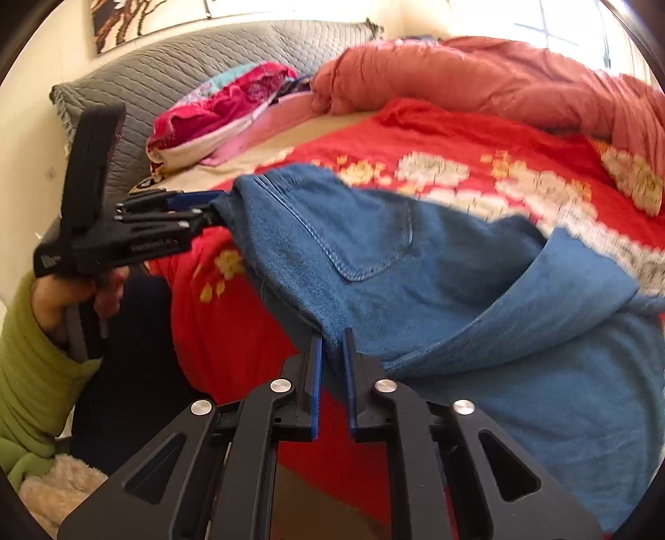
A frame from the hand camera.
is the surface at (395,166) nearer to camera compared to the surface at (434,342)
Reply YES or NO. NO
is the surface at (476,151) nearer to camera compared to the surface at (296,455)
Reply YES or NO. NO
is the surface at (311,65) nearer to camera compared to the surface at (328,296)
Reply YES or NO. NO
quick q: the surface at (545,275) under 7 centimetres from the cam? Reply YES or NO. NO
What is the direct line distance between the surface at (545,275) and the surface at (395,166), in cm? 29 centimetres
